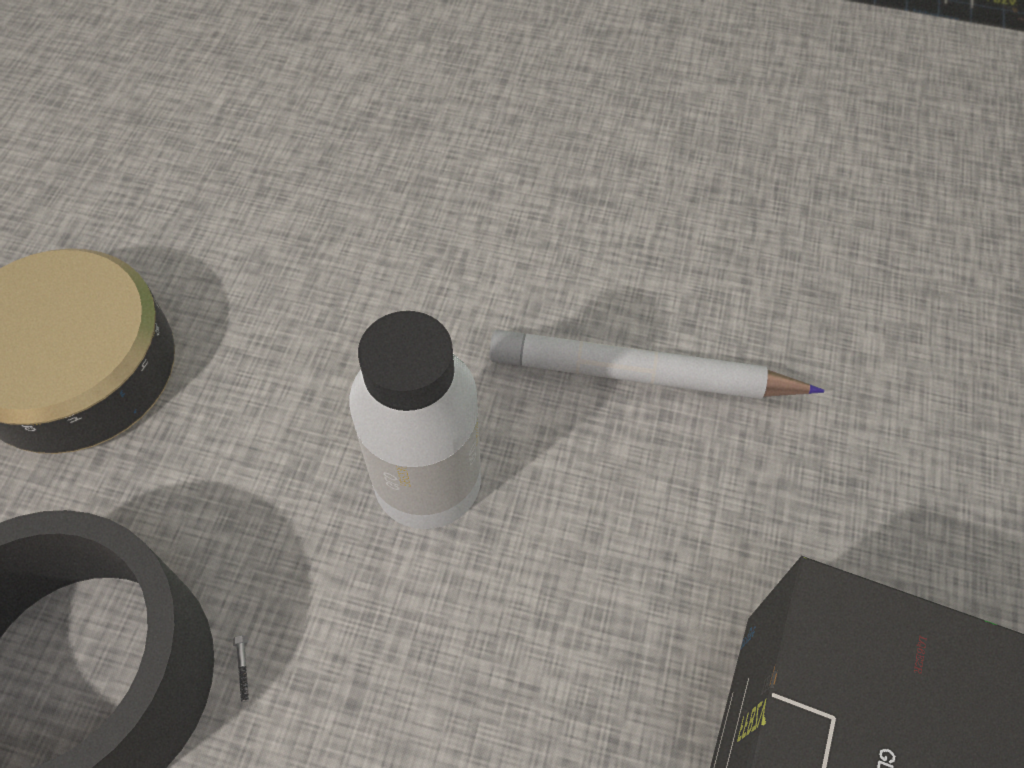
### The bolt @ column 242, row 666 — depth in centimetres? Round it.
About 33cm.

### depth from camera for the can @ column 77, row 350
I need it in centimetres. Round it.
About 36cm.

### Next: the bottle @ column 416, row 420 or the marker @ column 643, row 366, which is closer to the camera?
The bottle.

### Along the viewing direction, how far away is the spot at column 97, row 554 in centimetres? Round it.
About 33cm.

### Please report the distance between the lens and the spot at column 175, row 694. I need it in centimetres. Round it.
About 30cm.

